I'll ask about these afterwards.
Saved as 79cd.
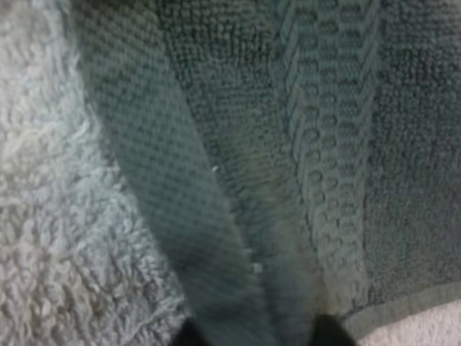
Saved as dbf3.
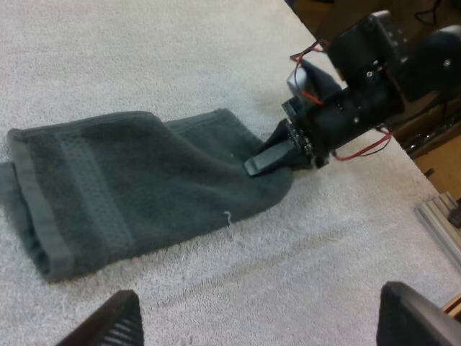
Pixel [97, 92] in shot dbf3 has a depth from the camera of 467 mm.
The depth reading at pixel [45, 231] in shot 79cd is 88 mm.
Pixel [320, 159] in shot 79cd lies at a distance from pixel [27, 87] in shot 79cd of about 69 mm.
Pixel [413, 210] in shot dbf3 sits 569 mm from the camera.
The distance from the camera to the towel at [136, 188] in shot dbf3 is 401 mm.
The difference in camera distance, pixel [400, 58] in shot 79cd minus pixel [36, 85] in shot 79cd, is 33 mm.
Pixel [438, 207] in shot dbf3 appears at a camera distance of 573 mm.
